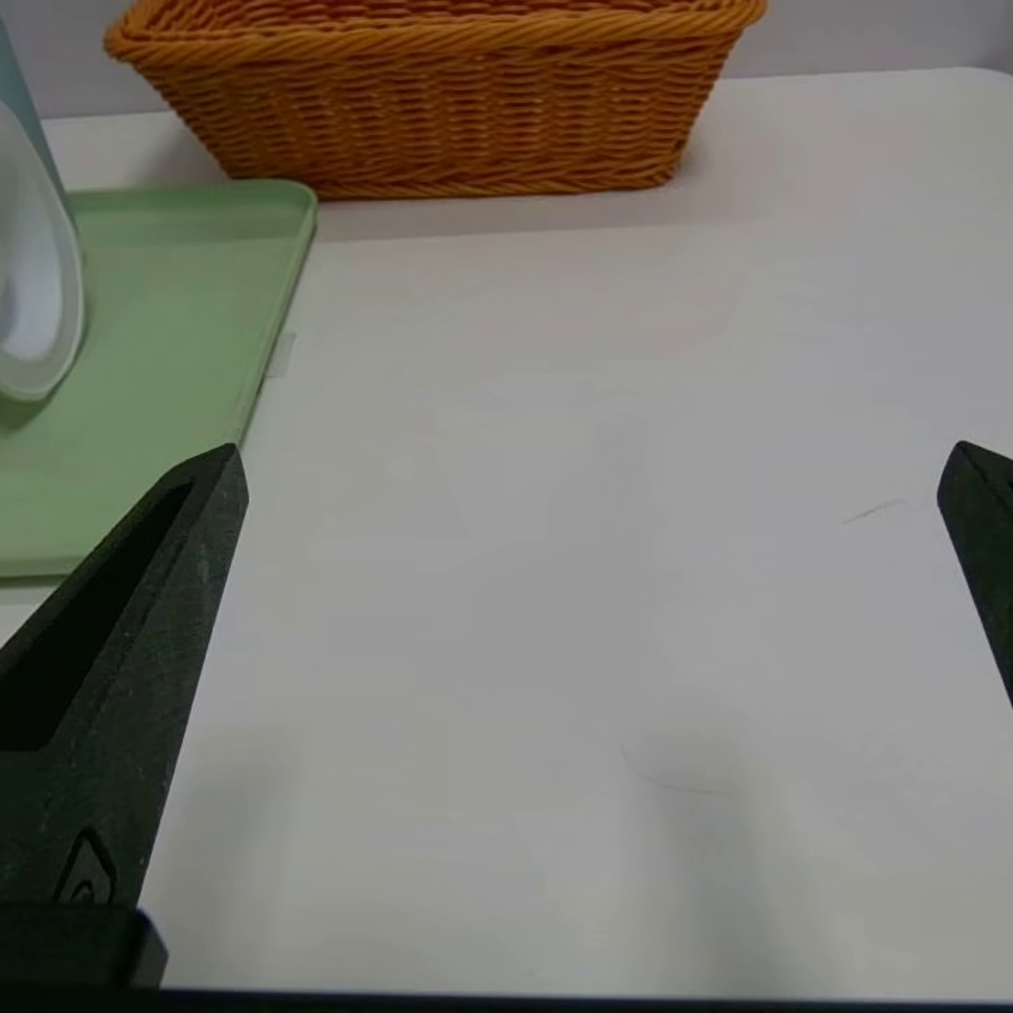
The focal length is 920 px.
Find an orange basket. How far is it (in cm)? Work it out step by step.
Location: (356, 96)
Edge pixels: (165, 99), (705, 99)
Span in the image = 705 - 165 = 540 px
True span ≈ 24.4 cm
Depth = focal length · true span / span in the image = 920 · 24.4 / 540 = 41.6 cm
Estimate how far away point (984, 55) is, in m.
0.57
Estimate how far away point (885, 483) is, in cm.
27.8
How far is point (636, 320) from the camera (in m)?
0.35
